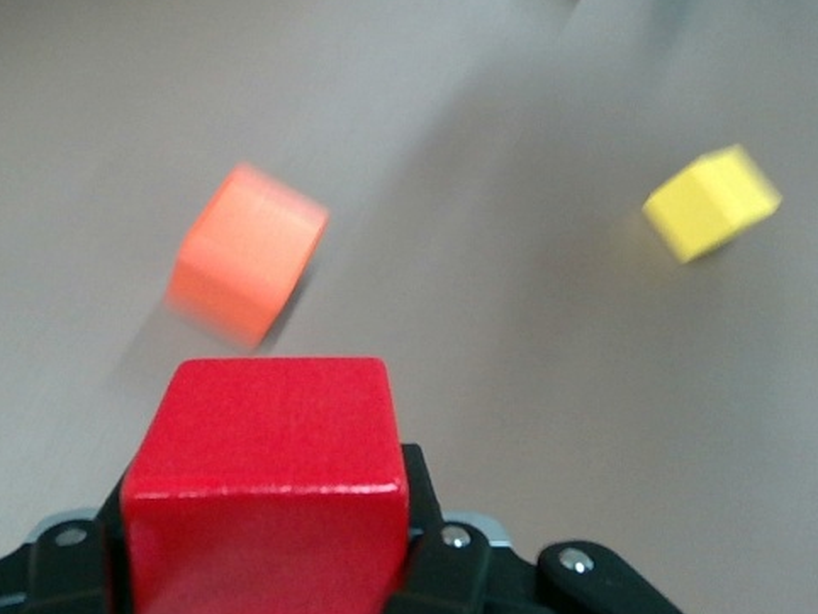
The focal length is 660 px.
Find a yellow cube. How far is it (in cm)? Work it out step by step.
Pixel: (720, 195)
Opposite edges: (663, 238), (757, 169)
Size in pixels = sqrt((757 - 663)**2 + (238 - 169)**2) = 117 px
Physical size ~ 7.7 cm
Depth = focal length * physical size / size in pixels = 660 * 7.7 / 117 = 43.4 cm
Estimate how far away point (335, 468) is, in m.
0.114
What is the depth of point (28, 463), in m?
0.257
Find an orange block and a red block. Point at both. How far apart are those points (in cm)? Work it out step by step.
Orange block: pixel (250, 246), depth ~ 29.3 cm
Red block: pixel (265, 497), depth ~ 10.8 cm
Gap in the image plane ~ 4.3 cm
Depth gap = 29.3 - 10.8 = 18.5 cm
Straight-line distance = sqrt(gap in the image plane**2 + depth gap**2) = sqrt(4.3**2 + 18.5**2) = 19.0 cm
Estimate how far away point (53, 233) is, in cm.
31.1
